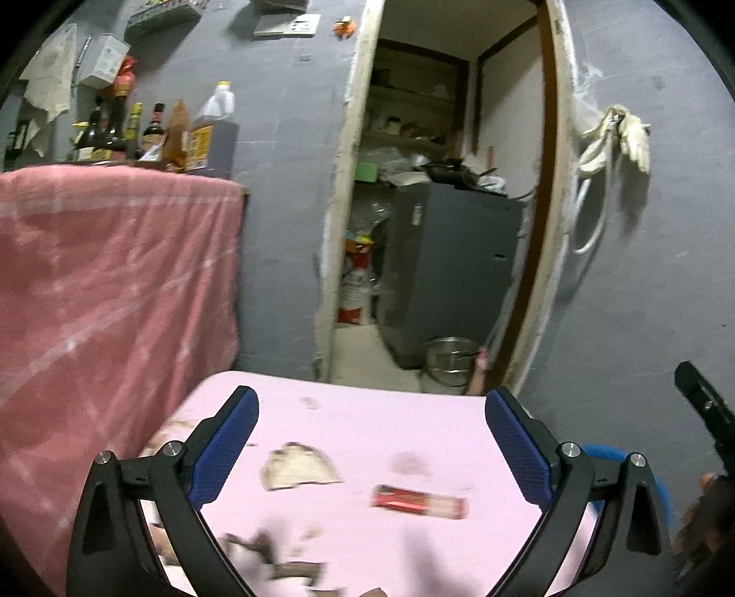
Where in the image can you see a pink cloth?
(115, 285)

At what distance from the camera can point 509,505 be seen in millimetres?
197

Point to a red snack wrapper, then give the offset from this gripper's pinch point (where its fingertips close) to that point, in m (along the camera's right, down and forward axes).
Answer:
(418, 502), offset (0.043, 0.131, 0.069)

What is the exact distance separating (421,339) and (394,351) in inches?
6.15

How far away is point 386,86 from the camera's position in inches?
61.72

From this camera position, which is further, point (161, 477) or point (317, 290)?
point (317, 290)

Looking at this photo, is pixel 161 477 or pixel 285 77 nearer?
pixel 161 477

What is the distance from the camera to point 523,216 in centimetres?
112.4

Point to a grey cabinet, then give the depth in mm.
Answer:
(450, 267), 1150 mm

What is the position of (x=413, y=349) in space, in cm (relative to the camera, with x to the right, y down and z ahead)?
(19.9, 18.0, 126.7)

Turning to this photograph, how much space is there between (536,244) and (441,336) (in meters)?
0.598

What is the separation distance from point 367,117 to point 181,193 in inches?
72.03

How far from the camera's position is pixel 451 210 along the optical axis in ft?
3.486

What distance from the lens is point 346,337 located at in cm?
156.0

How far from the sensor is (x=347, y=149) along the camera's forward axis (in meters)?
0.619

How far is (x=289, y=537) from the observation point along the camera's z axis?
156 millimetres

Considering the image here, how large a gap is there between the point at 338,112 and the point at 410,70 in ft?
5.481

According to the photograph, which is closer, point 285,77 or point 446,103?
point 285,77

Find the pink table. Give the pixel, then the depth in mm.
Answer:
[437,427], 309 mm

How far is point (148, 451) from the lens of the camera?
180mm

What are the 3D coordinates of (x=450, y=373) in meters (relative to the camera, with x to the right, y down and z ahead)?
(0.316, 0.246, 1.047)

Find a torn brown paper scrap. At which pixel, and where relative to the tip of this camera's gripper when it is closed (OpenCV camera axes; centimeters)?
(299, 469), offset (-6.5, 11.2, 9.4)
